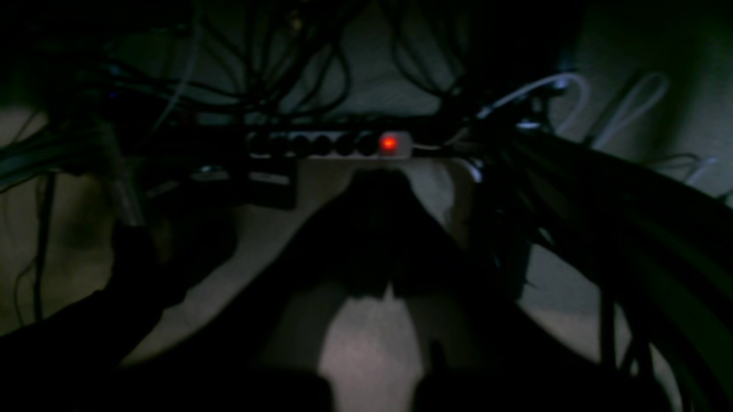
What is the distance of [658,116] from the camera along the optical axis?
0.19m

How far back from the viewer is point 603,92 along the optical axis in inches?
7.59

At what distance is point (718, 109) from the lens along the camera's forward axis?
187mm

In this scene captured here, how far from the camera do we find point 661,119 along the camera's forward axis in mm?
193

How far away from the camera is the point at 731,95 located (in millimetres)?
184

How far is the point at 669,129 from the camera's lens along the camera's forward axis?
7.61 inches

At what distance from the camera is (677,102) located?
18.9 cm

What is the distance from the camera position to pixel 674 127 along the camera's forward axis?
19.3 centimetres

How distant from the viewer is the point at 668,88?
0.619 feet

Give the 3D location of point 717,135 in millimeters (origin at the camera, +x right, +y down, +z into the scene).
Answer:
(215, -46, 190)
